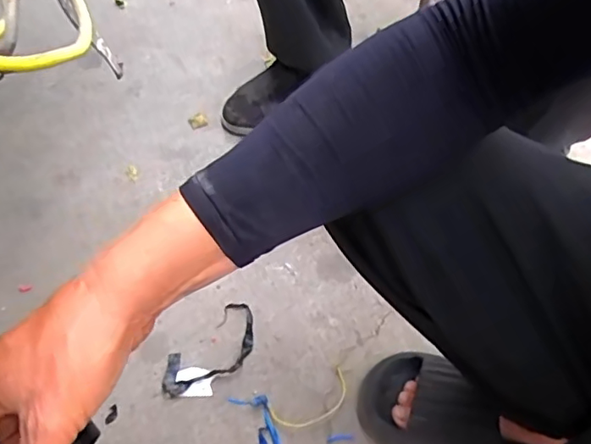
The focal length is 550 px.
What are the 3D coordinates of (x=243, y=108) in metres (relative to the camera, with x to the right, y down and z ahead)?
(-0.090, -0.195, 0.950)

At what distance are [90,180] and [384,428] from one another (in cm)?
56.8

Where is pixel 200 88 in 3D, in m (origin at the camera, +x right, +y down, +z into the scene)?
(-0.174, -0.244, 1.008)

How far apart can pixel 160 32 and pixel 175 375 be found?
76.2cm

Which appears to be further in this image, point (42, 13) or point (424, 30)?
point (42, 13)

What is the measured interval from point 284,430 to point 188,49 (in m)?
0.778

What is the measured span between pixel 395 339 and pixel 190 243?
0.485 m

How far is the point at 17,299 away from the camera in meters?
0.733

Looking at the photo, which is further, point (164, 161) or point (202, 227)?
point (164, 161)

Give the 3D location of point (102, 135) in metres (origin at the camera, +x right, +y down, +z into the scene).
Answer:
(-0.319, -0.142, 0.908)

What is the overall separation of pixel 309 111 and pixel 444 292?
19.2 cm

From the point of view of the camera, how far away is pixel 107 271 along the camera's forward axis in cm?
27.8

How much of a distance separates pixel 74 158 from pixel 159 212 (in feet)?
2.242

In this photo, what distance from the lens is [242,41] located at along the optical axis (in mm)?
1103

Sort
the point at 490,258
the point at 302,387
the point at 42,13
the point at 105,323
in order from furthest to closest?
the point at 42,13 > the point at 302,387 > the point at 490,258 > the point at 105,323

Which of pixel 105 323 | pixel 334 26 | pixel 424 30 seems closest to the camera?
pixel 105 323

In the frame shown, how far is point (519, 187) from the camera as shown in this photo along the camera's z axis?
39.0 cm

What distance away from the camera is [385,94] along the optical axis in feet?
0.989

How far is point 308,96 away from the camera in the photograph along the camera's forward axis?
0.307m

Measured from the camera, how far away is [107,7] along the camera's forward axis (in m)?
1.163

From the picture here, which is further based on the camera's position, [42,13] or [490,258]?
[42,13]

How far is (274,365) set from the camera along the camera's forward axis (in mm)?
693

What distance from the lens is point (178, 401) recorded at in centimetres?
65.6
